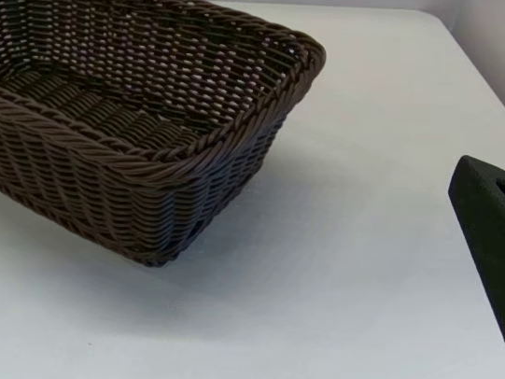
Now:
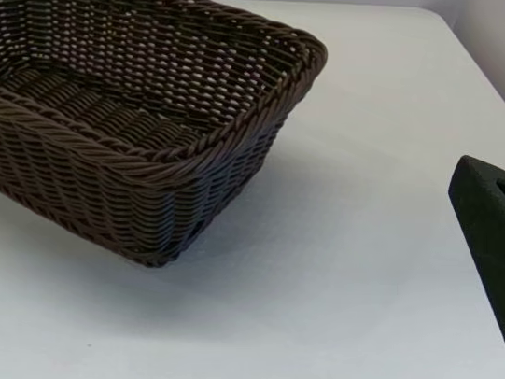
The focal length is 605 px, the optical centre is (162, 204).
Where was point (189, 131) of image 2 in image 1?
[189, 132]
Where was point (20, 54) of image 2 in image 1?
[21, 56]
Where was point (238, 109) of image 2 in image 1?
[237, 110]
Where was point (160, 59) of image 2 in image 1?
[159, 61]
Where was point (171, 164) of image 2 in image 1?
[170, 164]
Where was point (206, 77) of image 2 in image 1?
[206, 79]
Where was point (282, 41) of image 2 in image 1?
[281, 43]
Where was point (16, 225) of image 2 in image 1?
[17, 224]
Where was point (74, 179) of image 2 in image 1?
[74, 179]
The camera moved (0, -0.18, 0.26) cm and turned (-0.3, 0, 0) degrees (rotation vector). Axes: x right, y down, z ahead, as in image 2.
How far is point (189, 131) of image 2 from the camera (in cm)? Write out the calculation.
Same point in image 1: (189, 132)
Lens distortion: small
Corrected for the turn = (189, 132) rotated by (0.3, 0, 0) degrees = (189, 129)
Disparity in y = 129 - 131 = -2 px, too small to triangulate
Depth by eye ~ 48.2 cm
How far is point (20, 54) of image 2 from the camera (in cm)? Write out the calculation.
Same point in image 1: (21, 56)
Lens distortion: small
Corrected for the turn = (21, 56) rotated by (0.3, 0, 0) degrees = (21, 53)
Disparity in x = 21 - 20 = 1 px, too small to triangulate
Depth by eye ~ 54.4 cm
